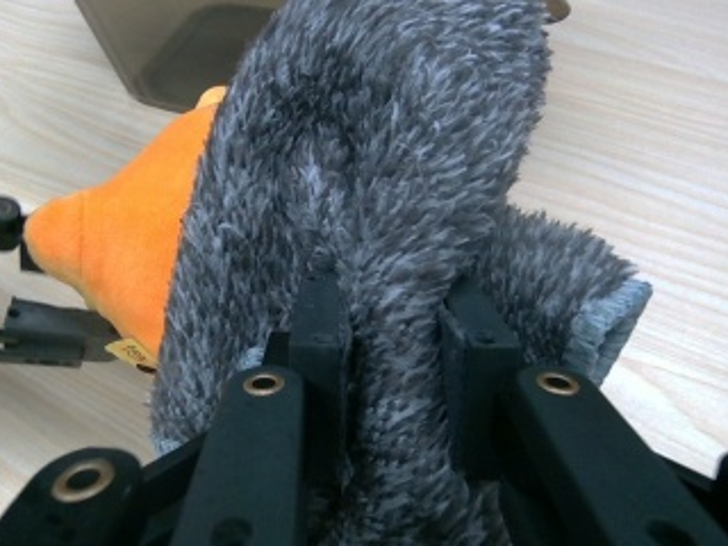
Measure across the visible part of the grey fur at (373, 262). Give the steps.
Physical span ~ 9.0 cm
Edges: (184, 228), (643, 311)
Span in the image = sqrt((643 - 184)**2 + (311 - 228)**2) = 466 px
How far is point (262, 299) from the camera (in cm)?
9.4
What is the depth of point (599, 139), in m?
0.280
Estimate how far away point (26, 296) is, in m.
0.232
